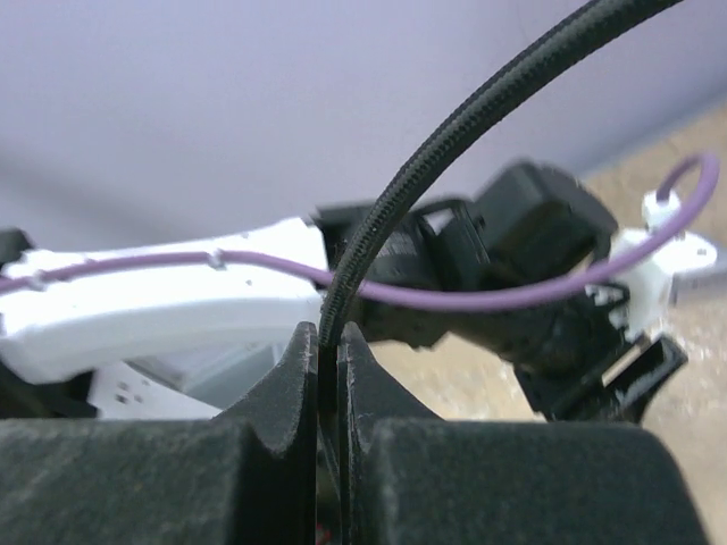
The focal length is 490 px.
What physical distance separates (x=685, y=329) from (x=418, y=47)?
0.395m

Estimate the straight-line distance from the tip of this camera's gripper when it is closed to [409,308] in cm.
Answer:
12.5

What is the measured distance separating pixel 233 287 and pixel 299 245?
0.045m

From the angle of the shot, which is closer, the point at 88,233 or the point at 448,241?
the point at 448,241

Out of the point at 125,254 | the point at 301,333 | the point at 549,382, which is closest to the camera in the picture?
the point at 301,333

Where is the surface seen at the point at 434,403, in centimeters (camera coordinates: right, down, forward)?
(8.3, 15.5, 58.6)

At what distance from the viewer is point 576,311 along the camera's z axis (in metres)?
0.334

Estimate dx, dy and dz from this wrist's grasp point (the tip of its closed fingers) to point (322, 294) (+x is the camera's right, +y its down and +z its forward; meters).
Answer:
(-0.012, -0.016, 0.119)

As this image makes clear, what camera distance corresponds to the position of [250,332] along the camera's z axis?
276mm

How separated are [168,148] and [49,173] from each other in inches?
5.36

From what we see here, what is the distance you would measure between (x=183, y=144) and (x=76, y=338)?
13.46 inches

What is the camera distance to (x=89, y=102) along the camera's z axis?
489 millimetres

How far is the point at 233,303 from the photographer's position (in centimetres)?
26.2

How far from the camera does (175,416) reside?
388 mm

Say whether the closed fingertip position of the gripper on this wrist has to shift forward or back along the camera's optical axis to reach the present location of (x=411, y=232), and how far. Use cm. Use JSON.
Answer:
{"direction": "forward", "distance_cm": 15.0}

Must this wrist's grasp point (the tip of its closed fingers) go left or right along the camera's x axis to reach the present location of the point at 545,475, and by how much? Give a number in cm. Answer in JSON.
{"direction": "right", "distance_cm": 2.2}

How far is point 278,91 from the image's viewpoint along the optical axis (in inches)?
20.72

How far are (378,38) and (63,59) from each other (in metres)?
0.312

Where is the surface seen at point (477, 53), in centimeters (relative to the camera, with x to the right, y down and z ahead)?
(12.4, -23.9, 54.8)

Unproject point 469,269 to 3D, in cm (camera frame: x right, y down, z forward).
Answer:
(6.0, -0.2, 28.3)

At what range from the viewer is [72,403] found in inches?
11.96

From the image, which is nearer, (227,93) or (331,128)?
(227,93)

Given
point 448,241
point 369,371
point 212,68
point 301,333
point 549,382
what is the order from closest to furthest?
point 369,371 → point 301,333 → point 448,241 → point 549,382 → point 212,68

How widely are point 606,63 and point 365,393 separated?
2.089ft

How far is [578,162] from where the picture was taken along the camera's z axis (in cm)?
68.6

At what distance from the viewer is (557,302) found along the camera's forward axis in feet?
1.063

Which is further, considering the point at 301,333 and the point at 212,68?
the point at 212,68
